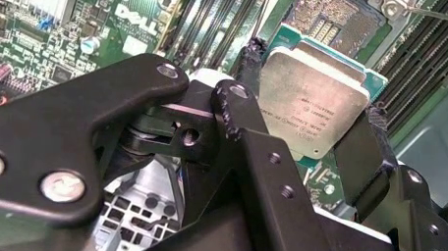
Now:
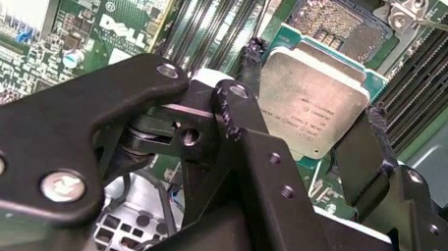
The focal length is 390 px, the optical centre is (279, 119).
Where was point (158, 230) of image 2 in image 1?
[166, 212]
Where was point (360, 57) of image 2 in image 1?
[356, 43]
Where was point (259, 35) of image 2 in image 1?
[262, 27]
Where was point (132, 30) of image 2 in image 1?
[145, 19]
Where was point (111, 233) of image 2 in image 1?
[121, 214]
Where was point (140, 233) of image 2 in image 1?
[148, 214]
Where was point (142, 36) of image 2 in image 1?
[154, 24]
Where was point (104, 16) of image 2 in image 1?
[119, 5]
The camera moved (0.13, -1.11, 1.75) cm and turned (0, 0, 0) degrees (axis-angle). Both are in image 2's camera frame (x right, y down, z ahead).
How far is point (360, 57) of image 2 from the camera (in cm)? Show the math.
In image 1: (356, 43)
Lens distortion: small
Without the rotation = (356, 43) rotated by (0, 0, 0) degrees = (356, 43)
Disparity in y = 43 - 57 = -14 px
Pixels from centre = 43 - 119 = -76 px
Depth = (focal length * move down - pixels from centre * move ahead) / disparity = (390 * (-1.11) - (-76) * 1.75) / (-14) = (-432.9 - (-133)) / (-14) = -299.9 / (-14) = 21.4 cm
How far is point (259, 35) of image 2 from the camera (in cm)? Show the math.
In image 1: (262, 27)
Lens distortion: small
Without the rotation = (262, 27) rotated by (0, 0, 0) degrees = (262, 27)
Disparity in y = 27 - 35 = -8 px, too small to triangulate
Depth: about 21.1 cm
